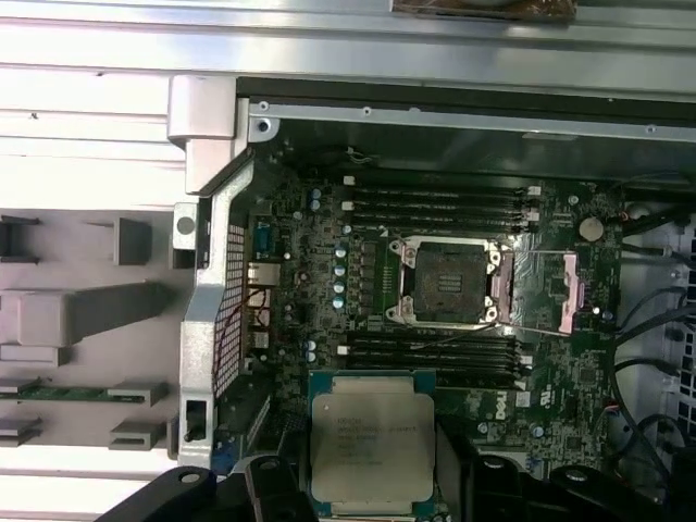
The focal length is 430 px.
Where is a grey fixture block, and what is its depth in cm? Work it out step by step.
Position in the image: (132, 435)
Opposite edges: (110, 434), (160, 436)
Size in pixels = √((160 - 110)² + (436 - 434)²) = 50 px
Physical size ≈ 3.9 cm
Depth = focal length · physical size / size in pixels = 430 · 3.9 / 50 = 33.5 cm
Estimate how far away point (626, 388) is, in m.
0.375
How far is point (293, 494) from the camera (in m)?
0.096
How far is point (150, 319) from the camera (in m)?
0.373
